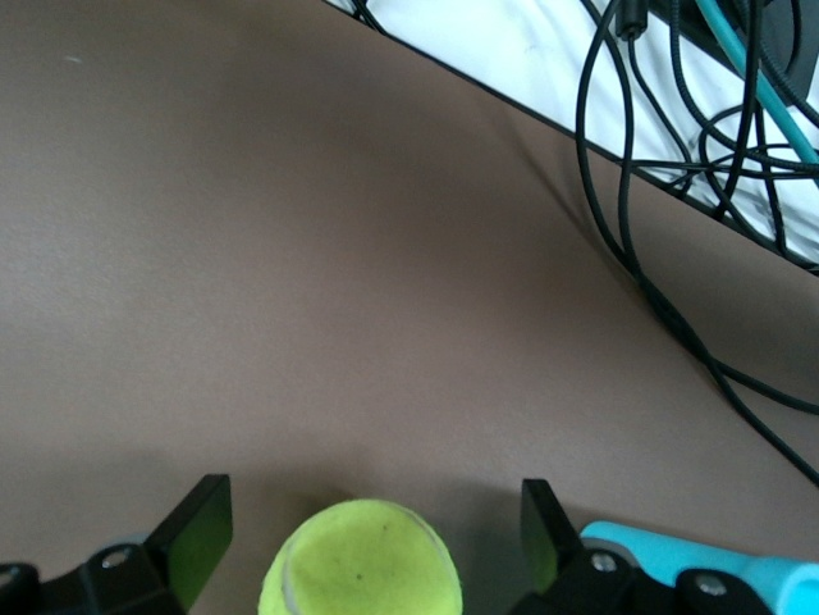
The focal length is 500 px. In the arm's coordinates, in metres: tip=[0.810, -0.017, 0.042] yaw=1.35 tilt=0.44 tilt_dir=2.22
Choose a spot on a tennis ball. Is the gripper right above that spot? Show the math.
Tennis ball: at (362, 557)
Going straight down, the gripper lands at: (380, 490)
Error right in the image ~ -0.010 m
Error up in the image ~ -0.016 m
Image right, in the arm's axes = (cos(yaw), sin(yaw)) = (cos(1.35), sin(1.35)) = (0.219, 0.976)
Image up, in the arm's axes = (-sin(yaw), cos(yaw)) = (-0.976, 0.219)
Move = error right * image right + error up * image up = -0.010 * (0.219, 0.976) + (-0.016) * (-0.976, 0.219) = (0.013, -0.013) m
New position = tip + move = (0.810, -0.017) + (0.013, -0.013) = (0.823, -0.030) m
Length of the move = sqrt(0.013**2 + (-0.013)**2) = 0.018 m
Lined up (within 0.02 m)? 0.018 < 0.02, so yes
